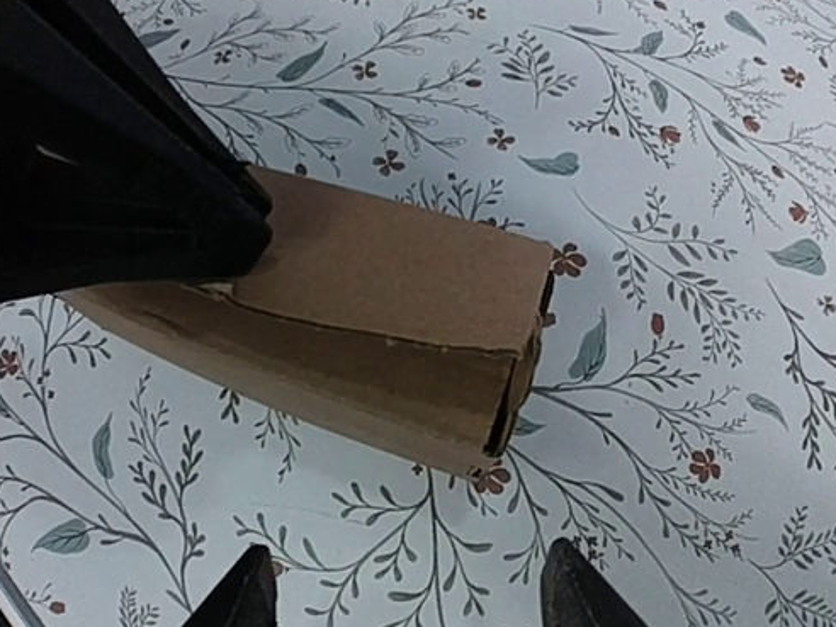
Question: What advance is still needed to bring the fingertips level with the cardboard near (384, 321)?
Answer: 1.6in.

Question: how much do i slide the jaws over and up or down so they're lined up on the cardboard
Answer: Left: 0.2in and up: 1.1in.

